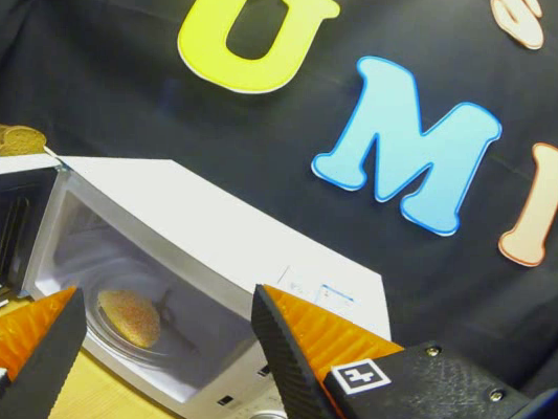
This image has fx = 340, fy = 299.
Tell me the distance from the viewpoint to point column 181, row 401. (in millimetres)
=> Approximately 329 mm
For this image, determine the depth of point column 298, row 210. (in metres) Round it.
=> Approximately 0.70 m
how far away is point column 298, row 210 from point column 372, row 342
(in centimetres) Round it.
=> Approximately 59 cm
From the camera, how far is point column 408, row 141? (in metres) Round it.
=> Approximately 0.66 m
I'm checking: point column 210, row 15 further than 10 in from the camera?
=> Yes
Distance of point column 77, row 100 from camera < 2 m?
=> Yes
